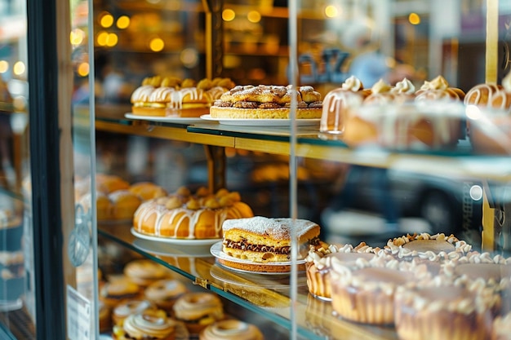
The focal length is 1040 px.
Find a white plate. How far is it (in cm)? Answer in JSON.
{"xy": [260, 121], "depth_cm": 179.1}
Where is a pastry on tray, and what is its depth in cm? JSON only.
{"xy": [189, 214], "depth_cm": 212.9}
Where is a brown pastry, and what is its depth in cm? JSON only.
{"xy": [267, 103], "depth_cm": 182.2}
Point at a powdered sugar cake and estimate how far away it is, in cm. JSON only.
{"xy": [265, 241], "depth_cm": 183.6}
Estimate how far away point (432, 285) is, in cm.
140.5
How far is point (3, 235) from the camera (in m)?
2.39
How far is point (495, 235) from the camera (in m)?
1.60
